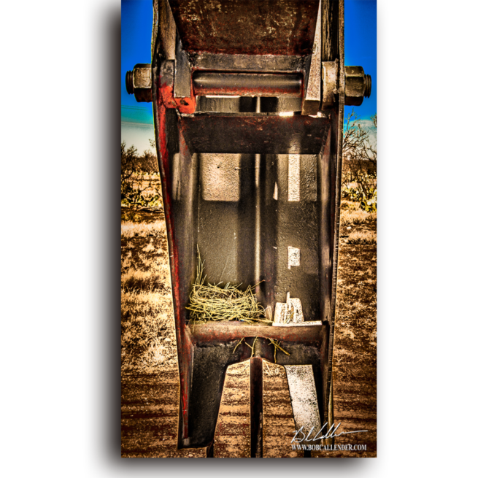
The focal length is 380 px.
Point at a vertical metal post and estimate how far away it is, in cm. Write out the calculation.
Position in the image: (257, 210)
Edge pixels: (257, 293), (258, 96)
Size in pixels = √((258 - 257)² + (293 - 96)²) = 197 px
True size ≈ 46.3 cm
Distance = focal length · true size / size in pixels = 380 · 46.3 / 197 = 89.3 cm
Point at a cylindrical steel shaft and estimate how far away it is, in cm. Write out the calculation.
Position in the image: (247, 83)
Edge pixels: (193, 83), (301, 85)
Size in pixels = √((301 - 193)² + (85 - 83)²) = 108 px
True size ≈ 19.9 cm
Distance = focal length · true size / size in pixels = 380 · 19.9 / 108 = 70.0 cm
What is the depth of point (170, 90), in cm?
66.3
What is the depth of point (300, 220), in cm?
88.1
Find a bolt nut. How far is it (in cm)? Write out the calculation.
Position in the image: (356, 85)
Edge pixels: (356, 106), (357, 66)
Size in pixels = √((357 - 356)² + (106 - 66)²) = 40 px
True size ≈ 7.3 cm
Distance = focal length · true size / size in pixels = 380 · 7.3 / 40 = 69.3 cm
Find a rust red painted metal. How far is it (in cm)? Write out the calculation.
Position in the image: (174, 256)
Edge pixels: (159, 84), (185, 437)
Size in pixels = √((185 - 159)² + (437 - 84)²) = 354 px
True size ≈ 65.2 cm
Distance = focal length · true size / size in pixels = 380 · 65.2 / 354 = 70.0 cm
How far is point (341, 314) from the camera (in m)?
0.90
